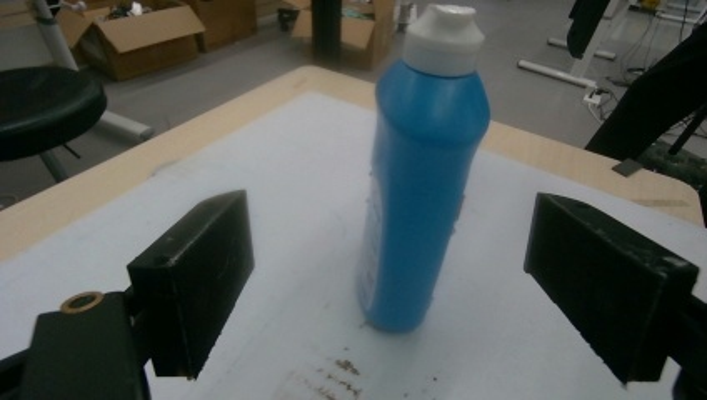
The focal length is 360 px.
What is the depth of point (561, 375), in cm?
23.6
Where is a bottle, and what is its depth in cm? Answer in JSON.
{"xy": [431, 95], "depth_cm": 15.0}
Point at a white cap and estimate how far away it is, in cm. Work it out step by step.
Position in the image: (446, 37)
Opposite edges: (407, 33), (481, 46)
Span in pixels = sqrt((481 - 407)**2 + (46 - 33)**2) = 75 px
True span ~ 3.1 cm
Depth = focal length * true span / span in pixels = 360 * 3.1 / 75 = 14.9 cm
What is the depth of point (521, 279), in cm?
29.3
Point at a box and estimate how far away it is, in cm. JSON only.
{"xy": [130, 45], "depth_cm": 187.5}
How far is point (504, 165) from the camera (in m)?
0.415
